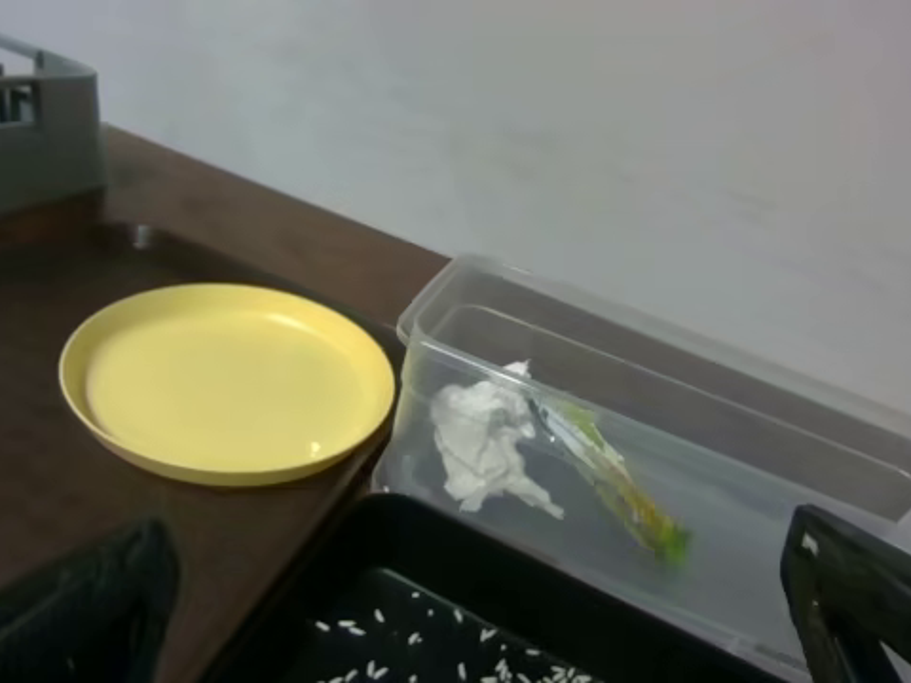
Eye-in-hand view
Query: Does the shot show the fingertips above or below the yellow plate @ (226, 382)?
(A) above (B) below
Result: B
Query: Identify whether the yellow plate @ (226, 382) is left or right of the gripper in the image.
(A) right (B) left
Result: B
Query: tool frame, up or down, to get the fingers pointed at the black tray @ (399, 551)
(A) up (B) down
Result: B
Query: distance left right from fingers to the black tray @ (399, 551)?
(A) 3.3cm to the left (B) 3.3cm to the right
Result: A
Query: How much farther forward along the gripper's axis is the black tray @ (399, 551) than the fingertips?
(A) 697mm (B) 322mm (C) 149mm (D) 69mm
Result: C
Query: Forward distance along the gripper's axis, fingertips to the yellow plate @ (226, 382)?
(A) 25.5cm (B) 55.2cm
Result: A
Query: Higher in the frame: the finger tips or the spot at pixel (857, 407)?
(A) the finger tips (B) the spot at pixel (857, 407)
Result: B
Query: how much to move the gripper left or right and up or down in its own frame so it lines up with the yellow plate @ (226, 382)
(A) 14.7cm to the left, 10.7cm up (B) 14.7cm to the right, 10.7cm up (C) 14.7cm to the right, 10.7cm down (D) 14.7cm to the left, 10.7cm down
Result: D
